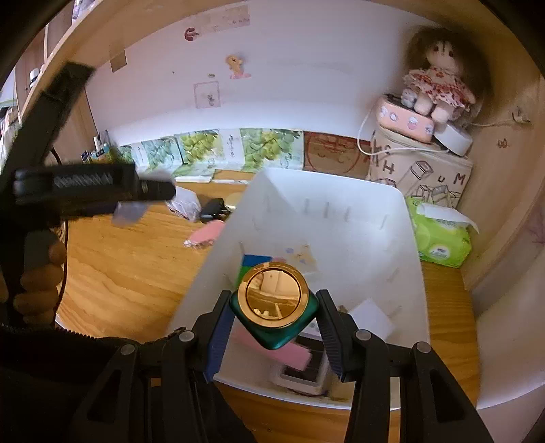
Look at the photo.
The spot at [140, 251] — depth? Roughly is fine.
13 in.
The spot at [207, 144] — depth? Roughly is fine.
20 in.
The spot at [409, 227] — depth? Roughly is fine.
9 in.
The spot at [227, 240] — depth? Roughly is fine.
10 in.
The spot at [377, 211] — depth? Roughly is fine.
13 in.
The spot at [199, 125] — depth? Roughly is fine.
18 in.
